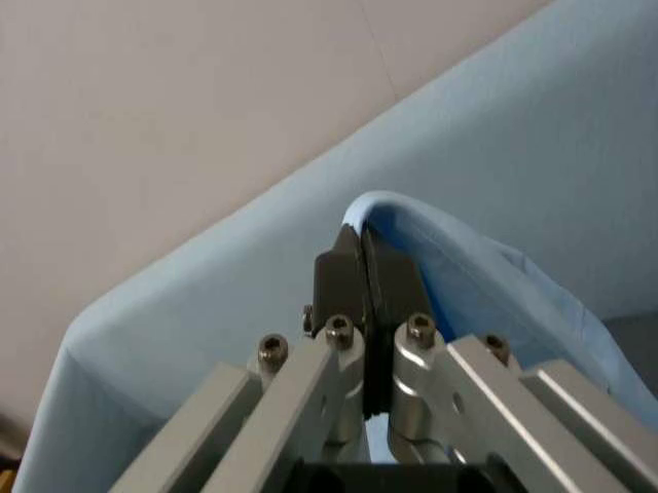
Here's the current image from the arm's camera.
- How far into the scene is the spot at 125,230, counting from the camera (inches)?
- Roughly 35.7 inches
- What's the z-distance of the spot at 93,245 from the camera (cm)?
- Roughly 97.5 centimeters
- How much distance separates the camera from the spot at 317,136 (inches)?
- Roughly 25.4 inches
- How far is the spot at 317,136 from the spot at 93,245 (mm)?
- Roughly 763 millimeters
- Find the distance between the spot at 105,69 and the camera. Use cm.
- Roughly 67.5 centimeters
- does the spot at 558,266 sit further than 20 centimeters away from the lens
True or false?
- True
